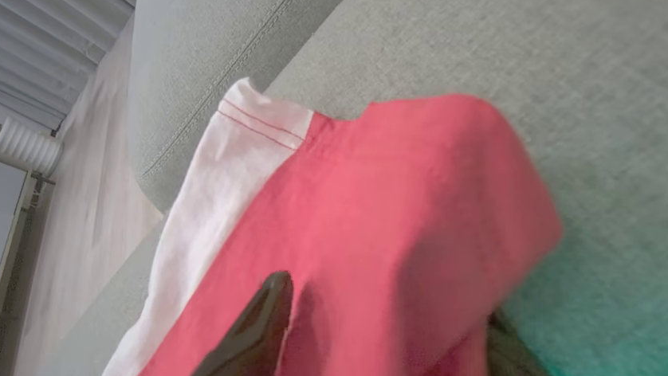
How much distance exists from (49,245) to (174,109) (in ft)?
7.481

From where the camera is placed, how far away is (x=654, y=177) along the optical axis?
7.3 cm

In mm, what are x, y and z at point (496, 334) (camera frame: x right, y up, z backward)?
(33, -30, -75)

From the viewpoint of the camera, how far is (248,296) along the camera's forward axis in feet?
0.415

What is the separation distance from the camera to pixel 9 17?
10.195 ft

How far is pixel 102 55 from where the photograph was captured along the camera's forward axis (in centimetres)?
341.7

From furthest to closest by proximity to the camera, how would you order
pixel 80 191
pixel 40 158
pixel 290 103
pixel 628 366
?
pixel 40 158 → pixel 80 191 → pixel 290 103 → pixel 628 366

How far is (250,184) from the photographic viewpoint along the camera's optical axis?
0.149 metres

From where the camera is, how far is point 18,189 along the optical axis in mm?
2520

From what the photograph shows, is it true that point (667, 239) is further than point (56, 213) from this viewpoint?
No

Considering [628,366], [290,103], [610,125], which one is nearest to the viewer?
[628,366]

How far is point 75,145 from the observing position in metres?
2.787

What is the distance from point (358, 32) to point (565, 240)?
13.7cm

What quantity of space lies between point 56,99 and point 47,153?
78.1 cm

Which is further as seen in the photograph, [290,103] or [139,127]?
[139,127]

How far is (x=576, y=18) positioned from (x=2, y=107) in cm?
426.4

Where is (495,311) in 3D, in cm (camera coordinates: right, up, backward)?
(3.5, -2.6, -7.9)

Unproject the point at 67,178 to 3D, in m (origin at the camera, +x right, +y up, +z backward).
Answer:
(-1.642, 0.048, -2.562)

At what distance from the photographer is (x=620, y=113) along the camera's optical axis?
0.273 ft

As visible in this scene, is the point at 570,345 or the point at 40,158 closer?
the point at 570,345

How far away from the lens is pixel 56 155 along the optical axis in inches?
118.79

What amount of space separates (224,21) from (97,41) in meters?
3.539

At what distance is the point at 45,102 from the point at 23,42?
1.568ft
